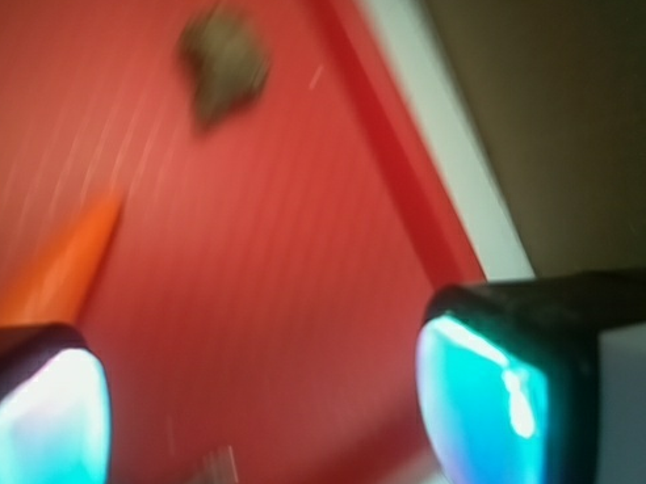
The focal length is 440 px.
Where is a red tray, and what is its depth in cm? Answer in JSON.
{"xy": [288, 238], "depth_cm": 17.9}
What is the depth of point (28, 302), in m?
0.140
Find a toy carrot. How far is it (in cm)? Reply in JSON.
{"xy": [51, 287], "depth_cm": 14.3}
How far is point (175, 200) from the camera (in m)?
0.168
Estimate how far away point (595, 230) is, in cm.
18.2
